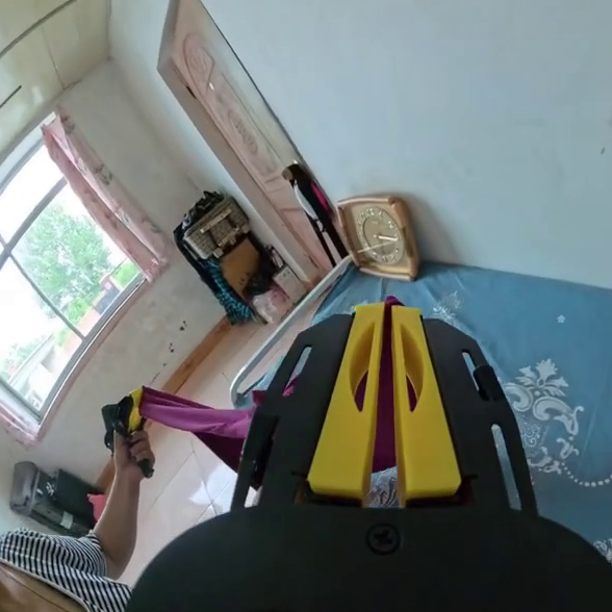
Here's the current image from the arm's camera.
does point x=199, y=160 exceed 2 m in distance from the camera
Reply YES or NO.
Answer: YES
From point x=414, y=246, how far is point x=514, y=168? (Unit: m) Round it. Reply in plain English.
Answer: Around 0.7 m.
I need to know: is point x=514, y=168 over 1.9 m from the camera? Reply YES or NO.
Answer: NO
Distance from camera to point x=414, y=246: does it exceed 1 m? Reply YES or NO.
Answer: YES
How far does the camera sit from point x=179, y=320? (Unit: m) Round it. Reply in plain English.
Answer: Approximately 4.4 m.
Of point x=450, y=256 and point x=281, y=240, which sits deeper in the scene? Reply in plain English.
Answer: It's point x=281, y=240.
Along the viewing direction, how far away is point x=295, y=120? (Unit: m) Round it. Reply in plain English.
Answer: Looks like 1.6 m.
